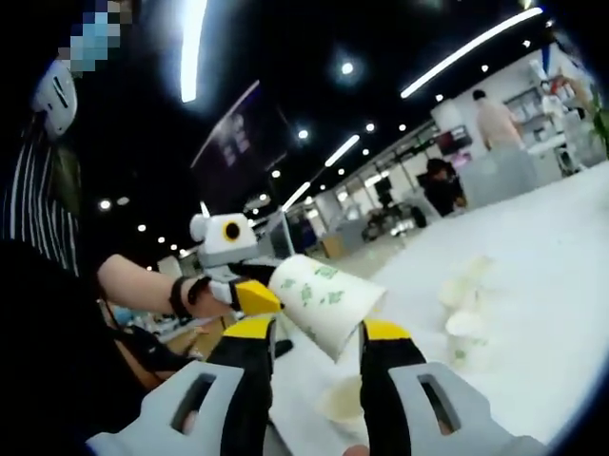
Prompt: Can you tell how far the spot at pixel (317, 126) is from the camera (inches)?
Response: 143 inches from the camera.

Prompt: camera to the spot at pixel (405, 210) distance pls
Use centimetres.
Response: Depth: 501 centimetres.

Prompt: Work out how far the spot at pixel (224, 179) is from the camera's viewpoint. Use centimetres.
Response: The depth is 78 centimetres.

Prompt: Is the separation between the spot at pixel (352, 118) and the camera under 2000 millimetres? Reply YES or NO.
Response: NO.

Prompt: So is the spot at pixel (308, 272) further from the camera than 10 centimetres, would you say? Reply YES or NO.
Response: YES.

